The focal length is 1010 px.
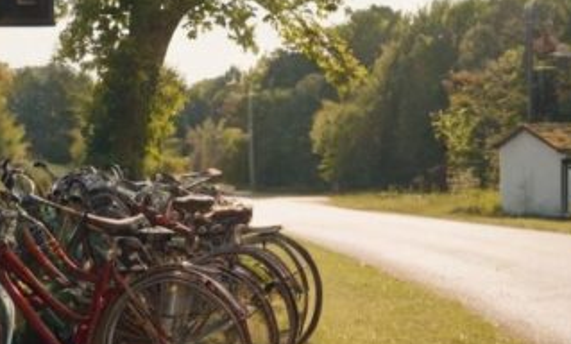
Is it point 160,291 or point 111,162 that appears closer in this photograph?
point 160,291

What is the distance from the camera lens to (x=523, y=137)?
45864 mm

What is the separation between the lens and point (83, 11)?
18.5 metres

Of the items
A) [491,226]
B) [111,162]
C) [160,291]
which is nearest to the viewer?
[160,291]

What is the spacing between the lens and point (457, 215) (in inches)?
1554

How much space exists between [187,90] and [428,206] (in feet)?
90.4

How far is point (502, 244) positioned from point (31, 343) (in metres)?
16.3

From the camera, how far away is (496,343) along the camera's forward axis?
29.9ft

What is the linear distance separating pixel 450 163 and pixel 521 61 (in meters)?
7.83

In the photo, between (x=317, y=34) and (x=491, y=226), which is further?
(x=491, y=226)

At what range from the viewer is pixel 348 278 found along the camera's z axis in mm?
14174

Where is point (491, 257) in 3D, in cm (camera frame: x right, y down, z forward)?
(367, 150, 1814)

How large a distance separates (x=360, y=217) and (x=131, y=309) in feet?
98.3

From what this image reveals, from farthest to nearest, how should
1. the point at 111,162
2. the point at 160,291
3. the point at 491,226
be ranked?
the point at 491,226
the point at 111,162
the point at 160,291

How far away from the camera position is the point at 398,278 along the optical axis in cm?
1464

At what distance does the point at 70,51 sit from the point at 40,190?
34.1 ft

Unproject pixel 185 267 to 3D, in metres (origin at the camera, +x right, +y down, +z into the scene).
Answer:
(-0.54, 0.51, 5.55)

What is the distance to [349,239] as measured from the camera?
23745 mm

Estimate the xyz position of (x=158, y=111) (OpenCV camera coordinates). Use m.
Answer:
(-2.43, -1.16, 19.44)

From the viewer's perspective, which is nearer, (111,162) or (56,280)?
(56,280)

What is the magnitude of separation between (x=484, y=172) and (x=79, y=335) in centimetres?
5570

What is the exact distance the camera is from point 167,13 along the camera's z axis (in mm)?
18386

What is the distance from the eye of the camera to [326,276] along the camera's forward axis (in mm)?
14400
